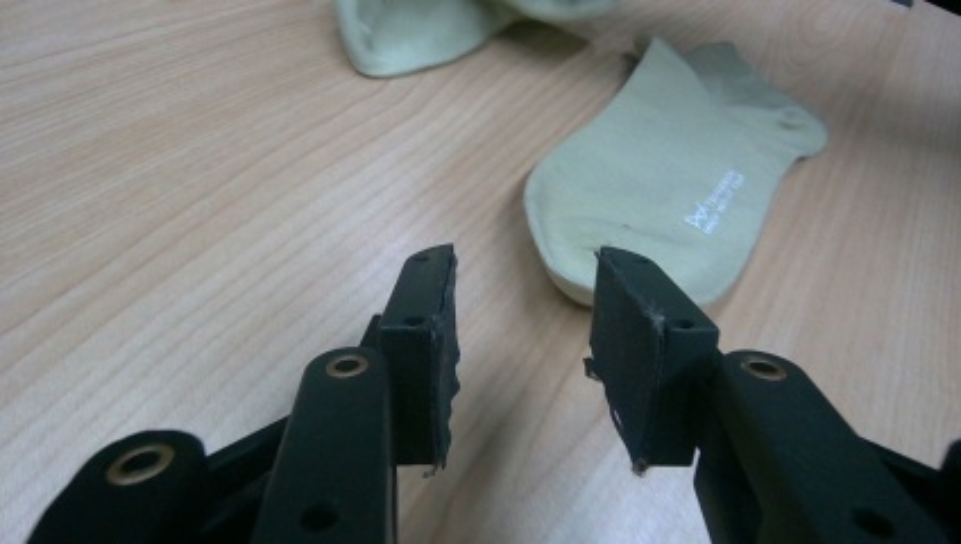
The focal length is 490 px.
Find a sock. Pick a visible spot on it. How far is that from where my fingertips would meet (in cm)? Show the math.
Where the fingertips would meet: at (525, 300), depth ~ 11.2 cm
Sock: at (656, 184), depth ~ 18.4 cm
Ahead = object depth - fingertip depth = 18.4 - 11.2 = 7.2 cm
Right of the fingertips ~ 5.6 cm
Down from the fingertips ~ -3.9 cm
Distance = sqrt(ahead**2 + right**2 + down**2) = sqrt(7.2**2 + 5.6**2 + (-3.9)**2) = 9.9 cm
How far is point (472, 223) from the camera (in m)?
0.163
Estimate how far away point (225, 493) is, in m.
0.063
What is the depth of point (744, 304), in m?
0.162
